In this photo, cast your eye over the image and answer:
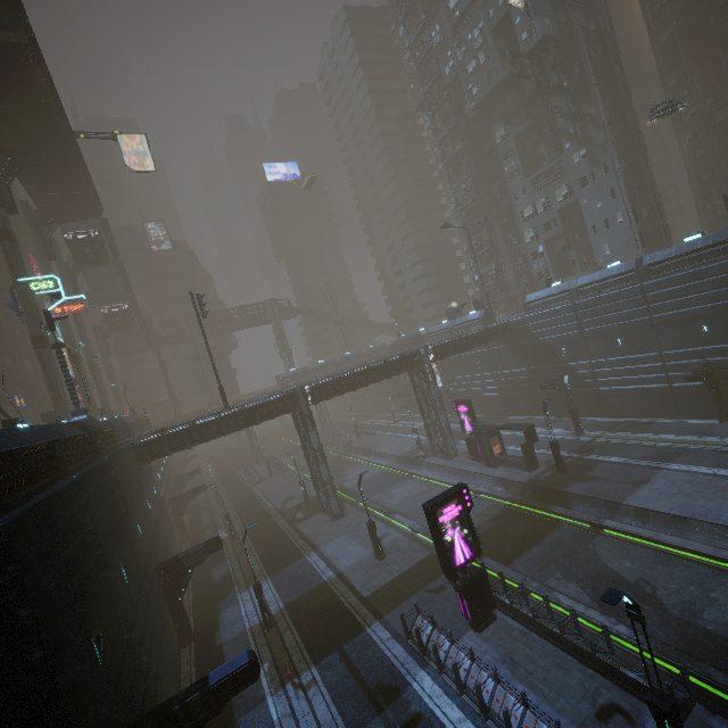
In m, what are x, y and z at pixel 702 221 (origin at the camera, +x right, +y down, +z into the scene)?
(51.57, -21.75, 55.47)

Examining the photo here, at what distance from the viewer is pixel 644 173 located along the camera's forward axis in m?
44.7

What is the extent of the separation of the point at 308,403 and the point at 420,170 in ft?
218

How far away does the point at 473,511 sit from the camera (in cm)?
2833

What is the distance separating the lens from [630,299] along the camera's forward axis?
3150cm

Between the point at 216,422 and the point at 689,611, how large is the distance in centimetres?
2839

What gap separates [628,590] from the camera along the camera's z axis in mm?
16984

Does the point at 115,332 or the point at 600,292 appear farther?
the point at 115,332

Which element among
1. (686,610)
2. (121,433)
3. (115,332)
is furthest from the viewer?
(115,332)

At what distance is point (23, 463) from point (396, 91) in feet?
306

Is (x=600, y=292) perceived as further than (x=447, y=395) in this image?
No

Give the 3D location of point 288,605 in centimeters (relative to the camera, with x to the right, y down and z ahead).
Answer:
(-453, 1447, 2180)

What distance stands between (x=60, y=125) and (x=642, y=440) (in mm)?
54040

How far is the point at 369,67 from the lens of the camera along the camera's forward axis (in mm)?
75000

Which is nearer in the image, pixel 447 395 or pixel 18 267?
pixel 18 267

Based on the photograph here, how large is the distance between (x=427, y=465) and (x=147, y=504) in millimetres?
25926

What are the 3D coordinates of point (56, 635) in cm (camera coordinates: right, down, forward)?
(-689, 608, 816)

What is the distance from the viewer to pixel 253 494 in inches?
1853

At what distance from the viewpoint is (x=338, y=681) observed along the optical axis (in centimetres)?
1555

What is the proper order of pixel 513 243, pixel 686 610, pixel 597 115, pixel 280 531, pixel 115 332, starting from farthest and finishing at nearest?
pixel 115 332 → pixel 513 243 → pixel 597 115 → pixel 280 531 → pixel 686 610

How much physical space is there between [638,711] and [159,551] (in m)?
25.2

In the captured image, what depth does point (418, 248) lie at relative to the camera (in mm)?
77000

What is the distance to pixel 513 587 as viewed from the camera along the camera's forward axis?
19047 mm
